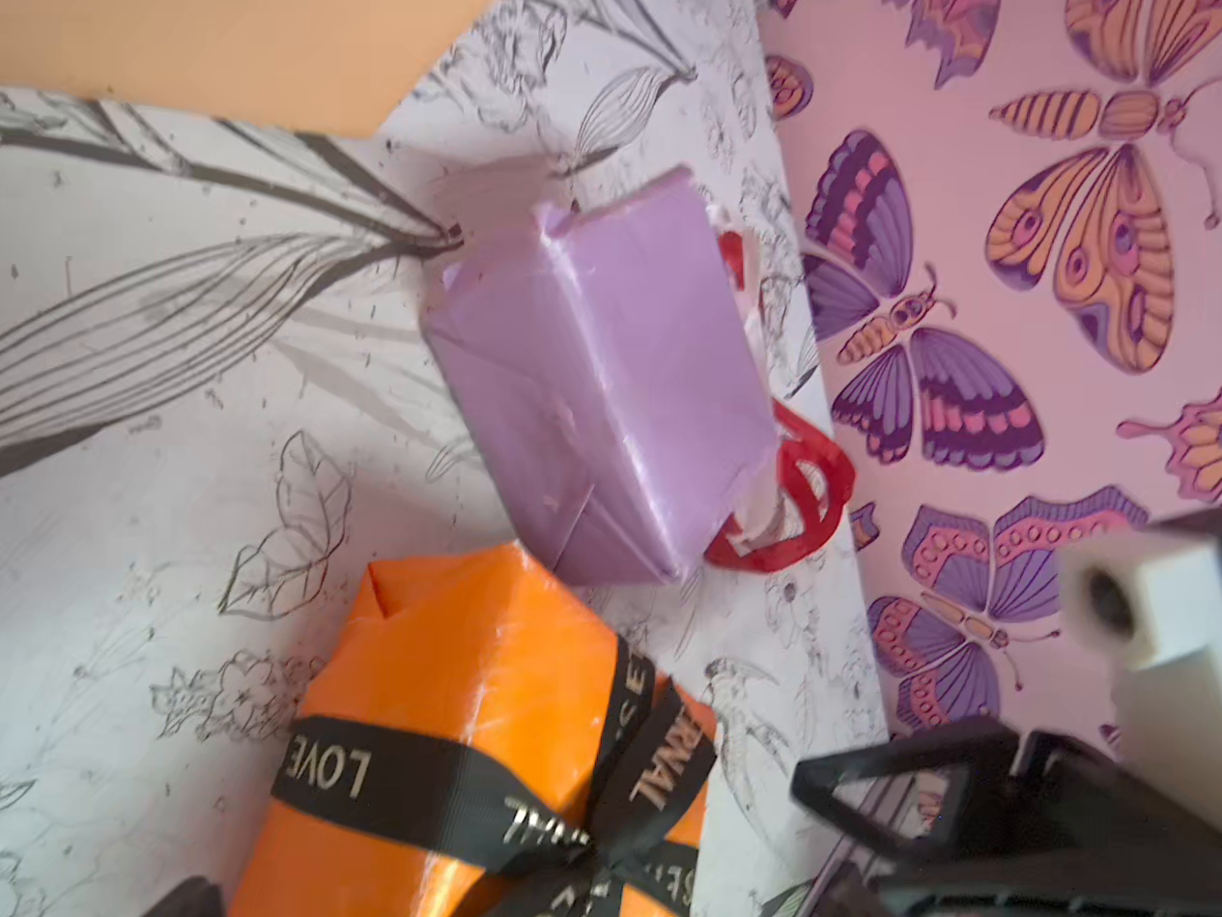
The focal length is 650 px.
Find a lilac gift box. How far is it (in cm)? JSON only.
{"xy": [579, 326], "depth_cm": 23.4}
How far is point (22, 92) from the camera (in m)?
0.184
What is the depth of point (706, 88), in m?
0.516
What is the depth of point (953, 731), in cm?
24.0
